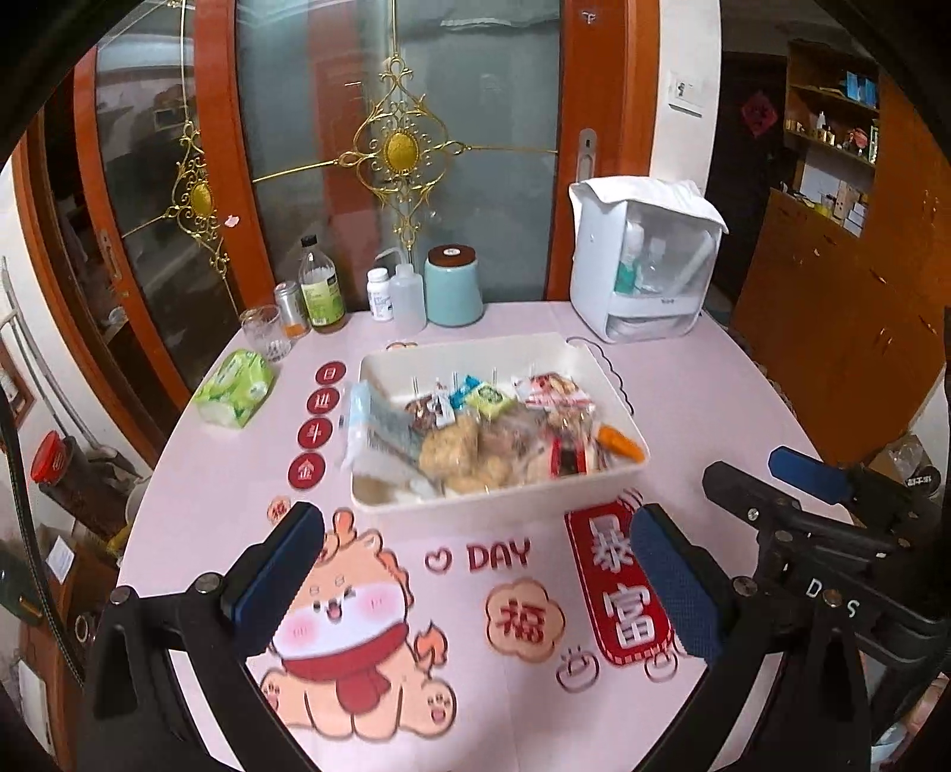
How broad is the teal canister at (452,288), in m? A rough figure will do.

0.10 m

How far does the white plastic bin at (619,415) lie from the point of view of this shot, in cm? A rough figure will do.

About 42 cm.

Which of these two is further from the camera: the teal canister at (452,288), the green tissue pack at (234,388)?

The teal canister, I'd say.

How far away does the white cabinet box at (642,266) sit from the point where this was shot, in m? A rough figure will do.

It's roughly 0.56 m from the lens.

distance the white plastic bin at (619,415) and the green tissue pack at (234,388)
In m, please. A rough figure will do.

approx 0.58 m

